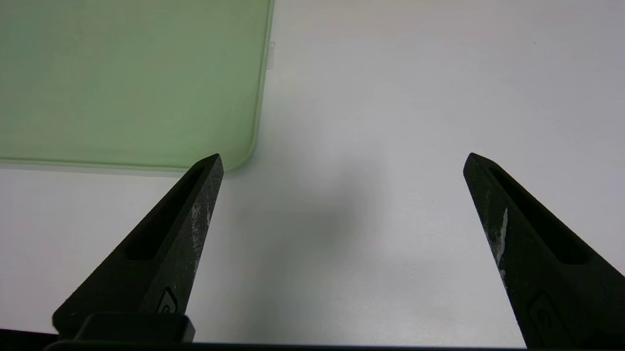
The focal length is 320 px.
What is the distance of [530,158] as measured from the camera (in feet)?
0.88

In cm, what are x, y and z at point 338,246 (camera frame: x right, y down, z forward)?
(2.0, 5.8, 26.4)

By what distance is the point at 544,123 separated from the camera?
27.5cm

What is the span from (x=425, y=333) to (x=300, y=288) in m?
0.10

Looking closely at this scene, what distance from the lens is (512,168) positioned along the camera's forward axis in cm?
26.8

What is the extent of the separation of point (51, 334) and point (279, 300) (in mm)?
196

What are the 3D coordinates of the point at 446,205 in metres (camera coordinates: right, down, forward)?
(0.110, 0.024, 0.265)

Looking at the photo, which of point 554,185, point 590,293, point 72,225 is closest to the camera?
point 590,293

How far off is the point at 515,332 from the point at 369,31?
0.946 feet

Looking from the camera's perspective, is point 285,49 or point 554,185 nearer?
point 554,185

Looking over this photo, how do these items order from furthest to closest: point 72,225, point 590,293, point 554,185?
1. point 72,225
2. point 554,185
3. point 590,293

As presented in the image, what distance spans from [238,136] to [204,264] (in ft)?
0.38

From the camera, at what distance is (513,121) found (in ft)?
0.91

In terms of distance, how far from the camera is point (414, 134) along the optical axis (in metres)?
0.28

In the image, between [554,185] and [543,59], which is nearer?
[554,185]

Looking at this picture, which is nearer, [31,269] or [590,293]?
[590,293]

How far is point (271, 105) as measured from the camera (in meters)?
0.30

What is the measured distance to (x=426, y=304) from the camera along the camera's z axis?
0.815 ft

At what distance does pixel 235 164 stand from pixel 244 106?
0.06 m

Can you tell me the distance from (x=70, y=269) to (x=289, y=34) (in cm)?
29.6

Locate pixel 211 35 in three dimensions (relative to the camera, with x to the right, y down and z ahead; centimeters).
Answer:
(-10.5, -14.5, 32.0)

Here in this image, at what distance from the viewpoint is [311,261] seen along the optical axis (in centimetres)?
26.3

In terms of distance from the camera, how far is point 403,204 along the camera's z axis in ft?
0.88
